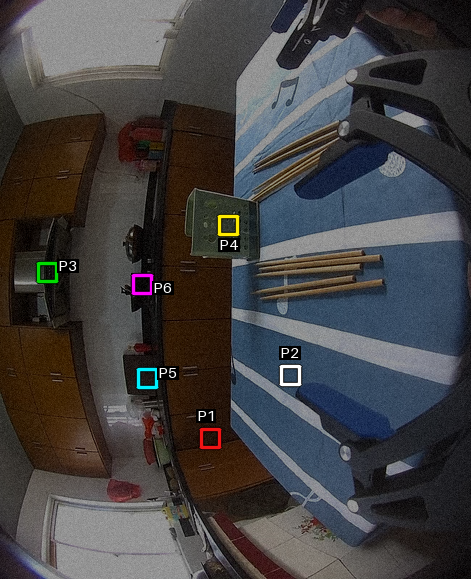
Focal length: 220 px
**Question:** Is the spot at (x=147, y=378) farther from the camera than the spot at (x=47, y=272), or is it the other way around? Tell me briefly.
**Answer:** That's the spot at (x=147, y=378).

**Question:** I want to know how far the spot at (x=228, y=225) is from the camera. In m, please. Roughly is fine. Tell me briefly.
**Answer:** About 0.4 metres.

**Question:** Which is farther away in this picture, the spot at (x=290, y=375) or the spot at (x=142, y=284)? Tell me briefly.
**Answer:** The spot at (x=142, y=284) is the farther one.

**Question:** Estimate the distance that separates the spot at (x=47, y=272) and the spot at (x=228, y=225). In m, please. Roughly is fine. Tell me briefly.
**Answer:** It's about 1.6 metres.

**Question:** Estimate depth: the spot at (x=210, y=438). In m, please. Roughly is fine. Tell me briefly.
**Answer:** Maybe 1.6 metres.

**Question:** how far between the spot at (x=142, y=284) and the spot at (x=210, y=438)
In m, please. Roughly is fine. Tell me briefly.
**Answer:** ~1.4 metres

